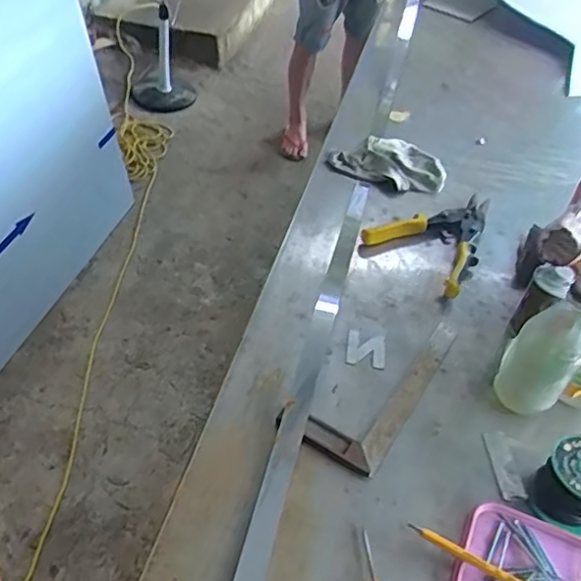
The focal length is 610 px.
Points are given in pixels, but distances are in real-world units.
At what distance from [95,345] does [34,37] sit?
0.98 metres

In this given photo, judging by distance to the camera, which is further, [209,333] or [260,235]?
[260,235]

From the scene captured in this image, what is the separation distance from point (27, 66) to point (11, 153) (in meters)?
0.30

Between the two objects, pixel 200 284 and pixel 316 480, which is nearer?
pixel 316 480

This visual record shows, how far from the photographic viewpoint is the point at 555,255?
2.144ft

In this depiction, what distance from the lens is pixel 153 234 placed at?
199.1 cm

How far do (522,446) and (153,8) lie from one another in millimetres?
2573

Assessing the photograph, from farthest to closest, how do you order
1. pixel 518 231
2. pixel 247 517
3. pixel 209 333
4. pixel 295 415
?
pixel 209 333 → pixel 518 231 → pixel 295 415 → pixel 247 517

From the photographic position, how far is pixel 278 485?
0.59 metres

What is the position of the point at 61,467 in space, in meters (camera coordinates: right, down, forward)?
(-0.530, 0.410, 1.377)

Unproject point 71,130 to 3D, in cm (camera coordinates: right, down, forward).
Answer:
(-70.7, -51.6, 193.7)

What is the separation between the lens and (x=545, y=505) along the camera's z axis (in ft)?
1.97

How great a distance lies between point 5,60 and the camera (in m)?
1.91

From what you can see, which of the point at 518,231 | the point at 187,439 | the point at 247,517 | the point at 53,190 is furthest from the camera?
the point at 53,190

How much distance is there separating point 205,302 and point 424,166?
3.193 ft

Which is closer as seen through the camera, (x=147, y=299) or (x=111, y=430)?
(x=111, y=430)

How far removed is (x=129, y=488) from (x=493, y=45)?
1.27 meters

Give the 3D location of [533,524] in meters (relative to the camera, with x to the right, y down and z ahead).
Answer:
(0.232, 0.224, 0.587)

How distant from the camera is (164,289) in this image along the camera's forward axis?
5.971ft

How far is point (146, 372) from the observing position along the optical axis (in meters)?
1.60

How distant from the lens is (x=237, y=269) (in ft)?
6.26

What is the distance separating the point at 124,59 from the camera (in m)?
2.68

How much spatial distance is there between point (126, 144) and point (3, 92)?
18.85 inches
